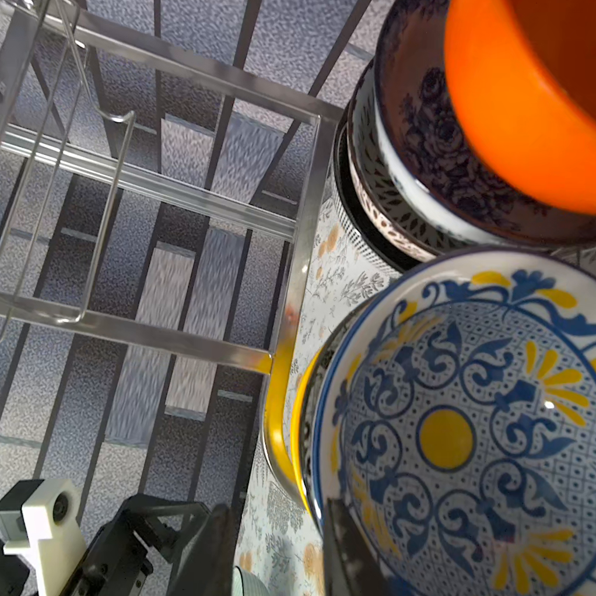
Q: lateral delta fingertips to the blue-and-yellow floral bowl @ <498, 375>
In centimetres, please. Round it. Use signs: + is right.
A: 9
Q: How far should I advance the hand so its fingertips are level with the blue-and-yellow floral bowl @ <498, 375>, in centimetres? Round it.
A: 7
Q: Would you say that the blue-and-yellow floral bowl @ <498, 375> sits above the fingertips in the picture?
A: yes
